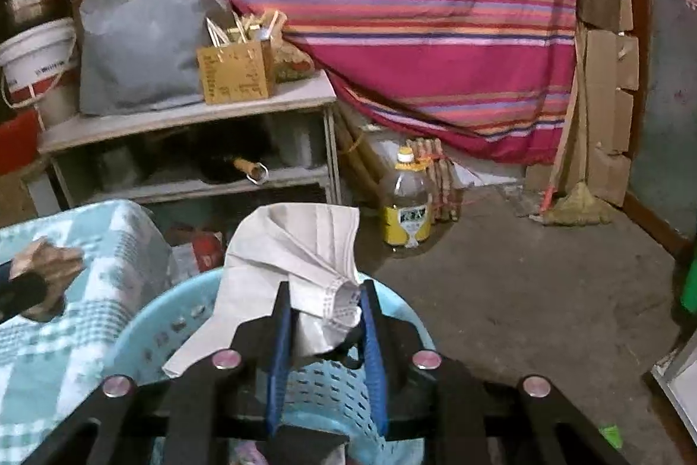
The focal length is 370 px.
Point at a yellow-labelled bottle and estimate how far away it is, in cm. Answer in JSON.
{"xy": [406, 189], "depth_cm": 104.8}
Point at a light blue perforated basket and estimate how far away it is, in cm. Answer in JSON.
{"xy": [328, 396], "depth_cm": 38.9}
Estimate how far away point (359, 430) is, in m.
0.366
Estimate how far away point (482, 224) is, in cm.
123.2
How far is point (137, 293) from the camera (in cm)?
38.2
